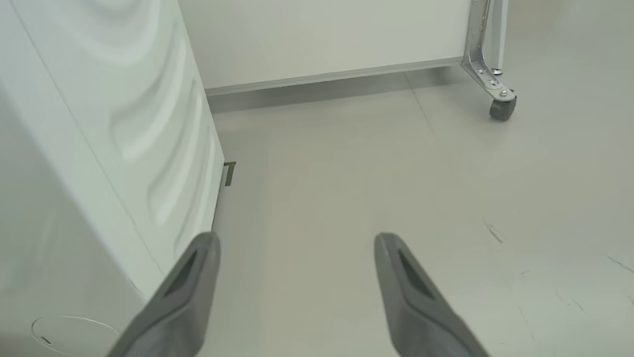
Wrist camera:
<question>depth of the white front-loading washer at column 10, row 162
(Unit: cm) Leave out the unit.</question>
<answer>29.2</answer>
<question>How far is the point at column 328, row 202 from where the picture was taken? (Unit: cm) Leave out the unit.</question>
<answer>78.3</answer>
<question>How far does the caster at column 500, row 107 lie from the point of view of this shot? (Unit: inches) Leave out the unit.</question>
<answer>36.9</answer>
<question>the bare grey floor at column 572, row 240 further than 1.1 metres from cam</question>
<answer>nope</answer>
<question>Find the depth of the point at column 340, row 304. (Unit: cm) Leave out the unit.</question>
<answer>58.3</answer>
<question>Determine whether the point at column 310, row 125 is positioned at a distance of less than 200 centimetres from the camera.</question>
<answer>yep</answer>
